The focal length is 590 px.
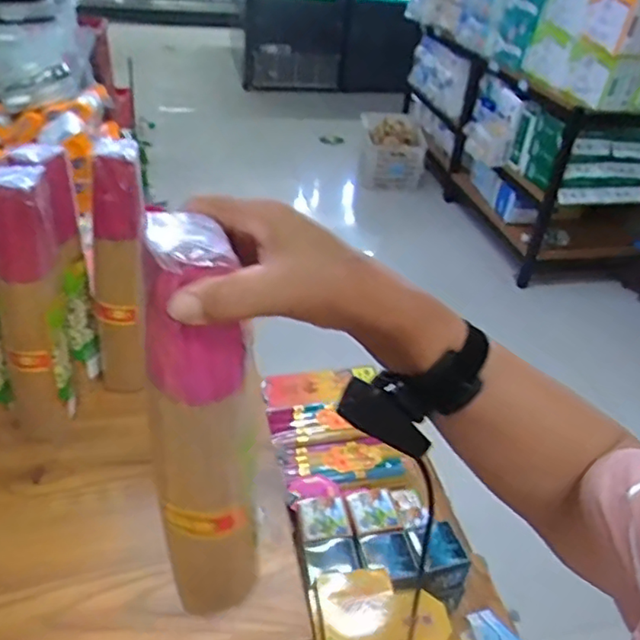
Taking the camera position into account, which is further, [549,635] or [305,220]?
[549,635]

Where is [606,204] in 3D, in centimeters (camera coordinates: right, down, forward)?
(93.5, -37.7, 192.0)

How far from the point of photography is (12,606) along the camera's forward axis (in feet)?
1.876

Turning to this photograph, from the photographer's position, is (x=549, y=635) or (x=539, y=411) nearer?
(x=539, y=411)

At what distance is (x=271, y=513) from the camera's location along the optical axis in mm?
652

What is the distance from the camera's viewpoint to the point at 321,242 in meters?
0.334

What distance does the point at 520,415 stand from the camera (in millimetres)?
377

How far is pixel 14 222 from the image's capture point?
570 millimetres

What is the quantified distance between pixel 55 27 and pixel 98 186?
182.1cm

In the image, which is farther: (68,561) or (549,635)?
(549,635)

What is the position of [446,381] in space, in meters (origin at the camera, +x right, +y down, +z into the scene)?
(0.080, 0.039, 0.372)

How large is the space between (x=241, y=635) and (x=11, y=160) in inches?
20.61

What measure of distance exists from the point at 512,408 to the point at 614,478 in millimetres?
69

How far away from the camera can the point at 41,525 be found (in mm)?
634

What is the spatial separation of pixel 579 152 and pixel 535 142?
0.430m

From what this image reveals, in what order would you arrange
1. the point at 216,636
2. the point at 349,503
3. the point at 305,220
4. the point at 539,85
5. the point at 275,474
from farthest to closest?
1. the point at 539,85
2. the point at 349,503
3. the point at 275,474
4. the point at 216,636
5. the point at 305,220

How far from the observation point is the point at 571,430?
37.9 centimetres

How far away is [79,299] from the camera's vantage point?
0.717 m

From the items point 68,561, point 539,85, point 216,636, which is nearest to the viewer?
point 216,636

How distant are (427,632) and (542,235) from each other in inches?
74.05

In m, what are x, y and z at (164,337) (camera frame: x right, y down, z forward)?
(-0.086, 0.009, 0.324)

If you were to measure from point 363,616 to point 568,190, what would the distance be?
1.694 meters

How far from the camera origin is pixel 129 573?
1.970 ft
